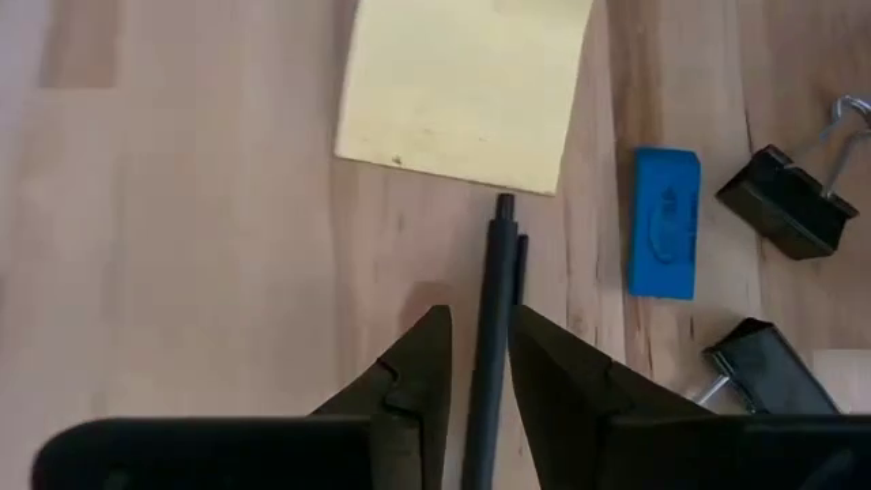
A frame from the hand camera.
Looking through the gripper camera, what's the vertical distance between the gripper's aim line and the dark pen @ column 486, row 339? down by 2.2 cm
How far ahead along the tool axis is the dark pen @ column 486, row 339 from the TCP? 2.6 cm
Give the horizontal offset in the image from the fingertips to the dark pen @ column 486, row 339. right by 0.3 cm
